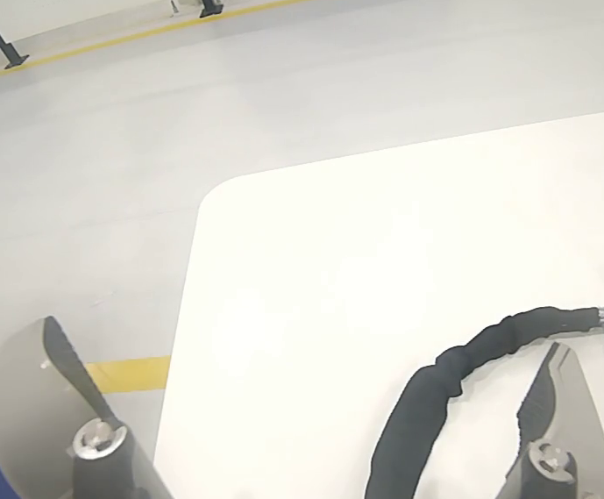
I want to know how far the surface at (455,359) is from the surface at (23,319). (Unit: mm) ~1578 millimetres
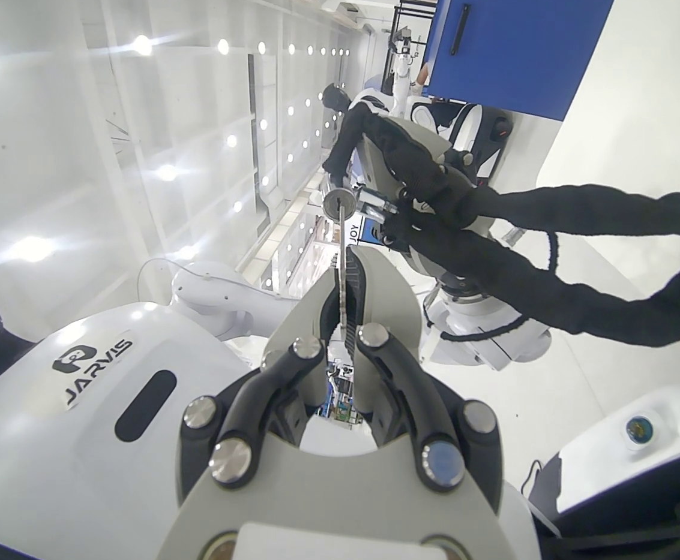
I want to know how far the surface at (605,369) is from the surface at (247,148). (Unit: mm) ~5244 millimetres
